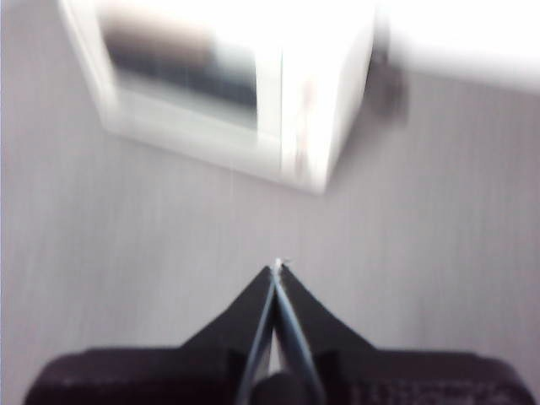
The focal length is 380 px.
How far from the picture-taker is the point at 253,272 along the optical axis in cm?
44.8

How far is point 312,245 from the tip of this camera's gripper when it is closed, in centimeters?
34.3

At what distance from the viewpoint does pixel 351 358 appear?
56 millimetres

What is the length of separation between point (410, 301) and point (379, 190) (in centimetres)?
16.4

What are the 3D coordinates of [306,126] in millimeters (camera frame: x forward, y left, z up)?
(461, -36, 91)

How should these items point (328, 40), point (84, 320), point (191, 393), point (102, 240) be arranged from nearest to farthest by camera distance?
point (191, 393), point (328, 40), point (84, 320), point (102, 240)

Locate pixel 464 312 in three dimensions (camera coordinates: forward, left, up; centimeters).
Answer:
(42.0, -20.6, -12.2)

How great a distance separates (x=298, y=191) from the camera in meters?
0.525

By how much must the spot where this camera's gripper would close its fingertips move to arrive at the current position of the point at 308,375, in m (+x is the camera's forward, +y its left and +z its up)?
(-0.056, -0.007, -0.010)

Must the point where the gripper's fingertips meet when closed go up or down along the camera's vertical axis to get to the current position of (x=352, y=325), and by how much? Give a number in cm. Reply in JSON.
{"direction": "down", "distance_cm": 10.8}

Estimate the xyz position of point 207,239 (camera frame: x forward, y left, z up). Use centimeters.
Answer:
(47.7, 8.7, -4.8)

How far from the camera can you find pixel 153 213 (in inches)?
19.66

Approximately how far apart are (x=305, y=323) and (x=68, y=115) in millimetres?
652

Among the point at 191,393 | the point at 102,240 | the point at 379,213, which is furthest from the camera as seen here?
the point at 379,213

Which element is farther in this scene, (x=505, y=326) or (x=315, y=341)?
(x=505, y=326)

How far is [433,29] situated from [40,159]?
703 millimetres

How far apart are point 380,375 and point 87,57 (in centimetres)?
60.8

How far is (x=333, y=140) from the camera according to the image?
503 millimetres

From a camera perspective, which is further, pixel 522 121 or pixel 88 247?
pixel 522 121

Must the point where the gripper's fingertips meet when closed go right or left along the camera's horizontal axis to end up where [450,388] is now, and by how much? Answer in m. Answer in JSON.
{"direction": "right", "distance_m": 0.024}

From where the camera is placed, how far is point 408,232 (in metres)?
0.487

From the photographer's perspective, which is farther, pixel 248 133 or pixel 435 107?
pixel 435 107

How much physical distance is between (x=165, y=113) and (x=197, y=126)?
0.053 meters

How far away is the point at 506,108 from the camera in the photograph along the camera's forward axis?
645mm

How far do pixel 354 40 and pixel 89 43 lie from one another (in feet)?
1.161

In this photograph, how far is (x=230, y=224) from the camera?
0.490 m

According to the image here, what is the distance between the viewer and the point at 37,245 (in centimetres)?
46.6
